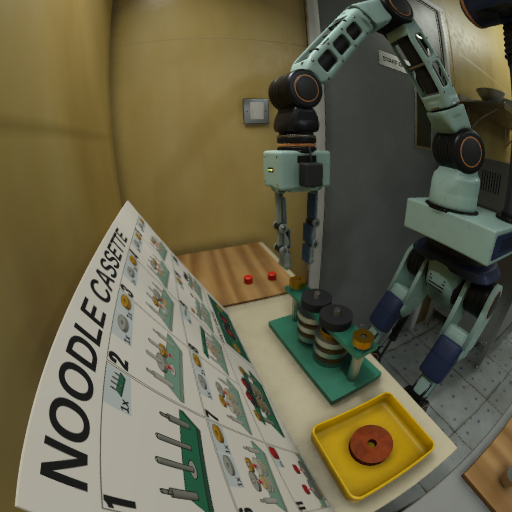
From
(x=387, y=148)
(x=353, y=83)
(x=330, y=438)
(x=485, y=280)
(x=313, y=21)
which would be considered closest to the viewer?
(x=330, y=438)

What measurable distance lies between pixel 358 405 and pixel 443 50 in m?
1.616

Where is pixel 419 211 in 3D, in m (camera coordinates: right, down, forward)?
(0.411, -0.112, 0.563)

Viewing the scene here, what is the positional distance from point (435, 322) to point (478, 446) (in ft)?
5.559

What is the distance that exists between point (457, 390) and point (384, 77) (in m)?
1.598

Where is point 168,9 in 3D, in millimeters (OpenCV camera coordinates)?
(-270, -761, 519)

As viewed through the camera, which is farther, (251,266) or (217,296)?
(251,266)

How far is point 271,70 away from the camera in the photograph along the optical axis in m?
0.703

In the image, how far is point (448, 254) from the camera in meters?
0.568

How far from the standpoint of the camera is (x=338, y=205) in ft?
3.198

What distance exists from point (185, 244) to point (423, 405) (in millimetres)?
902

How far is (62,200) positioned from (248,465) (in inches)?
15.67

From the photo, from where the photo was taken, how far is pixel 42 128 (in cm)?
23.2

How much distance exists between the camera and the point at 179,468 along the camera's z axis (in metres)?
0.097

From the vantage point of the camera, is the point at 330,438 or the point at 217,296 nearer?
the point at 330,438

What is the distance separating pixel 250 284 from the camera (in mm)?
635

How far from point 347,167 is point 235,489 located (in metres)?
1.008

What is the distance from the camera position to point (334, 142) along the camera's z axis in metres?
0.866

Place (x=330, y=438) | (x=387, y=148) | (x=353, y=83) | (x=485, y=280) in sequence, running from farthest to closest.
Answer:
1. (x=387, y=148)
2. (x=353, y=83)
3. (x=485, y=280)
4. (x=330, y=438)

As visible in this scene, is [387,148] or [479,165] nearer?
[479,165]

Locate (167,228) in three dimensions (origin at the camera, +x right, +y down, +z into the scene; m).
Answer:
(-0.286, -0.089, 0.809)

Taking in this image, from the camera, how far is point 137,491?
0.066m

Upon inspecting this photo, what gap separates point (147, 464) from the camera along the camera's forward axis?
0.084 m
